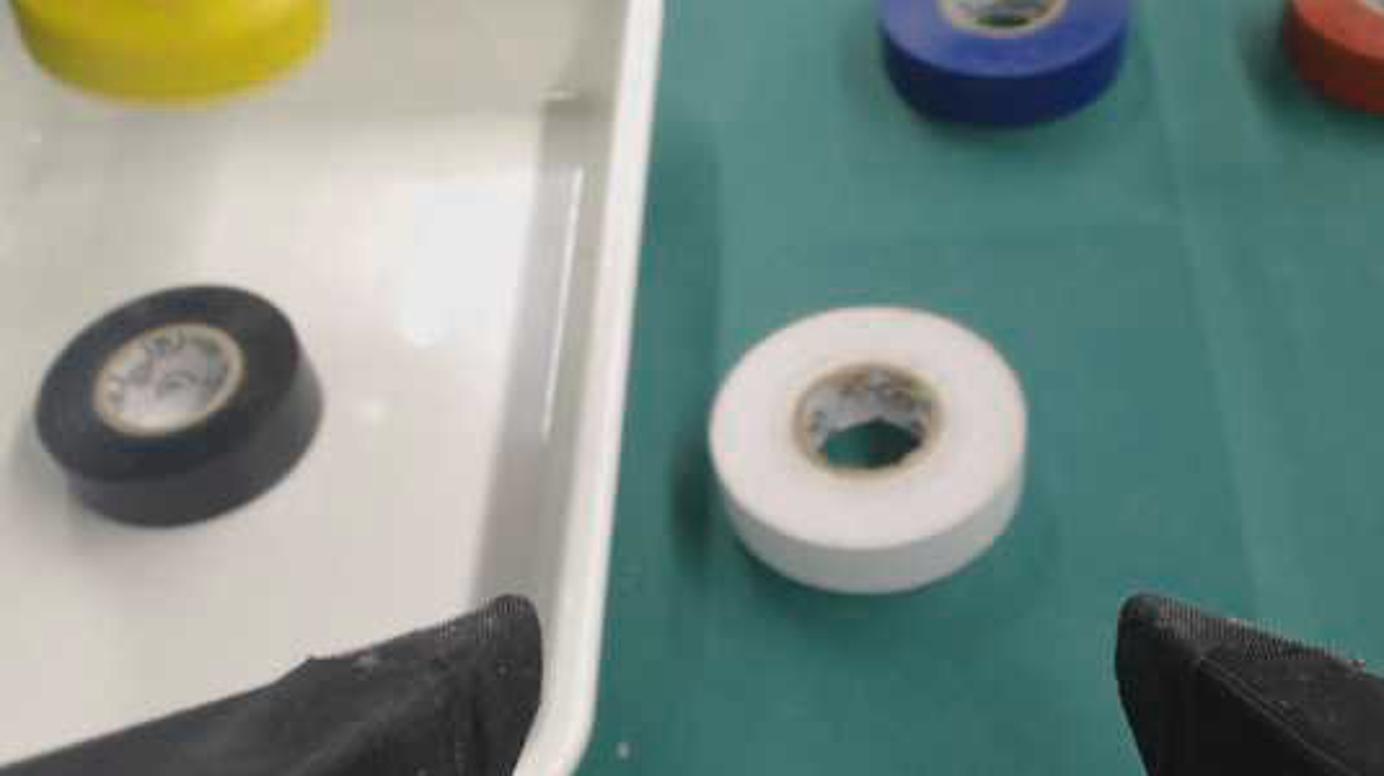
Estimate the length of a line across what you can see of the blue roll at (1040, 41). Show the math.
True span ≈ 7.0 cm
Opposite edges: (886, 41), (1126, 41)
Apparent span = 1126 − 886 = 240 px
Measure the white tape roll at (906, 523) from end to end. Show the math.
True span ≈ 7.3 cm
Opposite edges: (712, 451), (1023, 451)
Apparent span = 1023 − 712 = 311 px
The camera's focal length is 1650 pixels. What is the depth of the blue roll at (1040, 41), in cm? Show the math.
Distance from the camera = focal length × true span ÷ apparent span = 1650 × 7.0 ÷ 240 = 48.1 cm
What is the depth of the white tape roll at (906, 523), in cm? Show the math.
Distance from the camera = focal length × true span ÷ apparent span = 1650 × 7.3 ÷ 311 = 38.7 cm
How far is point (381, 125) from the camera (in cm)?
50.1
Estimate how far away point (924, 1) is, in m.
0.491
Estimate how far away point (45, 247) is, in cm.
48.0
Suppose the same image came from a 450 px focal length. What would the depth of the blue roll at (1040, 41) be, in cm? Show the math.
Distance from the camera = focal length × true span ÷ apparent span = 450 × 7.0 ÷ 240 = 13.1 cm
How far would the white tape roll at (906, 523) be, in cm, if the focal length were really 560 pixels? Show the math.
Distance from the camera = focal length × true span ÷ apparent span = 560 × 7.3 ÷ 311 = 13.1 cm
